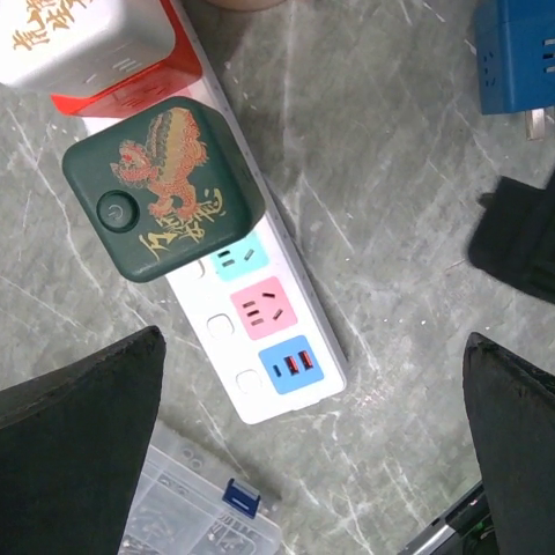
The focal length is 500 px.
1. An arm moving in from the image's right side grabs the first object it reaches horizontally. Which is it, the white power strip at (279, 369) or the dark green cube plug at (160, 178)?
the white power strip
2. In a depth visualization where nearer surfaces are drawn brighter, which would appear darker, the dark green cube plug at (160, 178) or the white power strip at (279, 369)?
the white power strip
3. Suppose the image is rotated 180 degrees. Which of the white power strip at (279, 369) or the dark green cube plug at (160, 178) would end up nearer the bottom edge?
the dark green cube plug
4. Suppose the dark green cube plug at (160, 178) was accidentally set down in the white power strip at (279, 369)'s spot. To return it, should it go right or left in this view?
left
